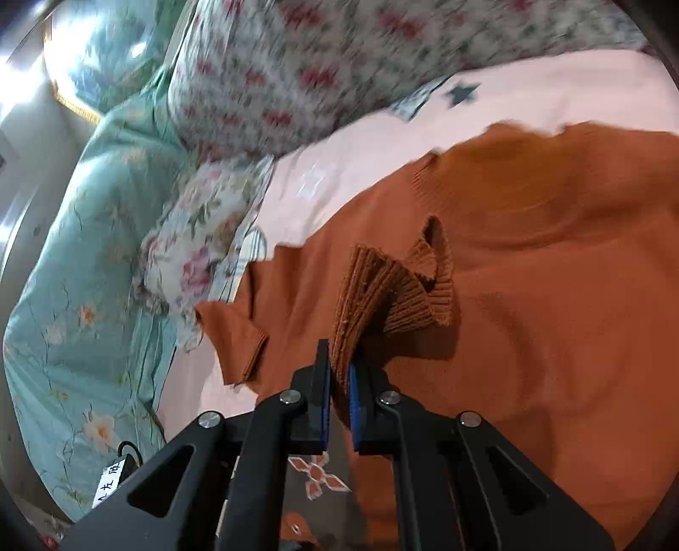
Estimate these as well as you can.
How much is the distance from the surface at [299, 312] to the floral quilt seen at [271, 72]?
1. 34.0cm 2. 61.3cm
1
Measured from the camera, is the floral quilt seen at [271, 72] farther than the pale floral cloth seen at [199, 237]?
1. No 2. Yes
1
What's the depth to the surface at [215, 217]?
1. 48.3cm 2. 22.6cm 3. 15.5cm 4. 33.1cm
1
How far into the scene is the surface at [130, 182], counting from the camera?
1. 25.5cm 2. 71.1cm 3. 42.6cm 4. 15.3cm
3
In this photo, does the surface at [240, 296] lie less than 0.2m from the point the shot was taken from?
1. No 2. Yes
1
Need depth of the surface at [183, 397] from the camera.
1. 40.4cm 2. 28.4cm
1
